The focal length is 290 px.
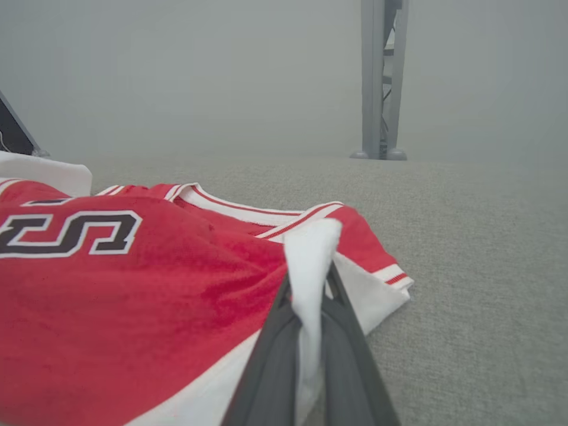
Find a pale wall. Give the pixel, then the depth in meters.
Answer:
[195, 71], 0.625 meters

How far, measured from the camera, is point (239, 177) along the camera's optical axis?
302mm

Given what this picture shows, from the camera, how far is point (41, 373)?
12.2 cm

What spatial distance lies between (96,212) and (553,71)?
61.1cm

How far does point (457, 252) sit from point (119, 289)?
18.4 cm

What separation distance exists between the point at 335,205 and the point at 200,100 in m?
0.555

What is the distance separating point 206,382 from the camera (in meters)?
0.118

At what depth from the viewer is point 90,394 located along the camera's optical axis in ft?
0.388

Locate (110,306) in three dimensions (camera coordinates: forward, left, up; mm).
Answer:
(131, 77, -41)

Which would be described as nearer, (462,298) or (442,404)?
(442,404)

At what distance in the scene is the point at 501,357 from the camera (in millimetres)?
117

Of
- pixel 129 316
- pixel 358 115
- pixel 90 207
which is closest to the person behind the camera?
pixel 129 316

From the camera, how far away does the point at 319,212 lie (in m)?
0.203

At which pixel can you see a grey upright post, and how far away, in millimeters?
(376, 77), 520 millimeters

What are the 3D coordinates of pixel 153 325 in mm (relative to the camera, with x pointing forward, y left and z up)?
(131, 58, -50)

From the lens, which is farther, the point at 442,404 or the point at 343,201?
the point at 343,201

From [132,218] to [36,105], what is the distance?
0.948 metres

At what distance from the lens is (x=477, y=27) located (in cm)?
42.9

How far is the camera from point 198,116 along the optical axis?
0.685 meters
